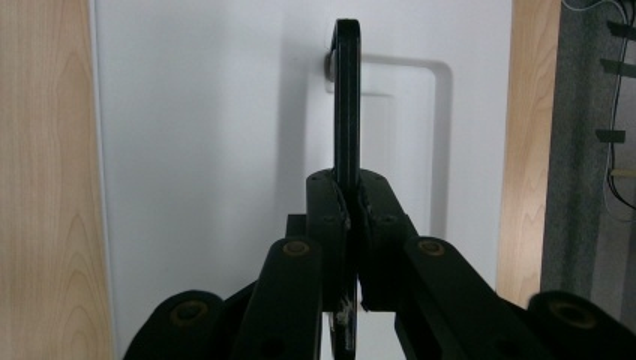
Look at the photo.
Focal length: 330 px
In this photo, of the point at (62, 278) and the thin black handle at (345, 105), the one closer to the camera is the thin black handle at (345, 105).
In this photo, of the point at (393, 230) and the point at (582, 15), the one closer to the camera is the point at (393, 230).
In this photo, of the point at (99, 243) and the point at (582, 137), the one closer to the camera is the point at (99, 243).
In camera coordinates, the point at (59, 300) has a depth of 26.2 centimeters.
